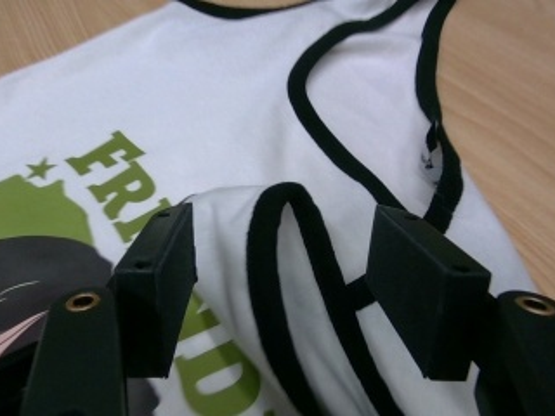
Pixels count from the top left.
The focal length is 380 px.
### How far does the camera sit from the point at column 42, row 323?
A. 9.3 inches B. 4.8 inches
B

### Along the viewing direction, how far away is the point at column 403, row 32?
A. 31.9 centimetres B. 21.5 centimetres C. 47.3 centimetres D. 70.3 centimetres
B

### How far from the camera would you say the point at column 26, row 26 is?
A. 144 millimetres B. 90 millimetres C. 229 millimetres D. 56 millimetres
C

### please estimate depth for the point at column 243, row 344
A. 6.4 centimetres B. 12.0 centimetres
B

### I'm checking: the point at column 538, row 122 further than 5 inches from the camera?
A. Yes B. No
A

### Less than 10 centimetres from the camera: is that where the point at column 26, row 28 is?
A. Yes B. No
B

